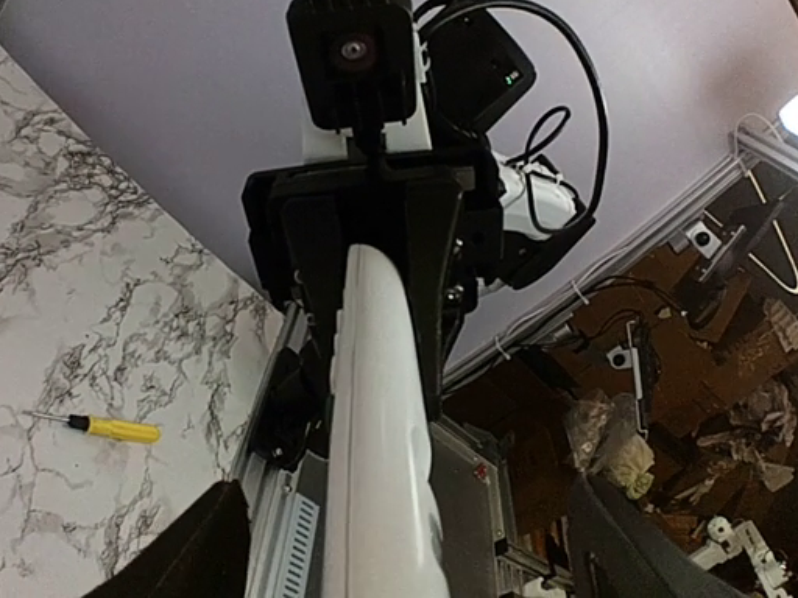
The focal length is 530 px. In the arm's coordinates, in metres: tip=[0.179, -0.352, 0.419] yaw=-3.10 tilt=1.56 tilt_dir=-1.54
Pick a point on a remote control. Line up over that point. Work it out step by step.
Remote control: at (381, 427)
Going straight down, the gripper lands: below the image
Error right in the image ≈ -0.013 m
Error up in the image ≈ 0.011 m
Image right, in the arm's axes = (cos(yaw), sin(yaw)) = (cos(-3.10), sin(-3.10)) = (-0.999, -0.042)
Image up, in the arm's axes = (-sin(yaw), cos(yaw)) = (0.042, -0.999)
Move = error right × image right + error up × image up = -0.013 × (-0.999, -0.042) + 0.011 × (0.042, -0.999) = (0.013, -0.010) m
Target = tip + move = (0.179, -0.352) + (0.013, -0.010) = (0.192, -0.362) m
Distance to move = √(0.013² + (-0.010)²) = 0.016 m
Already lined up (within 0.02 m)? 0.016 < 0.02, so yes
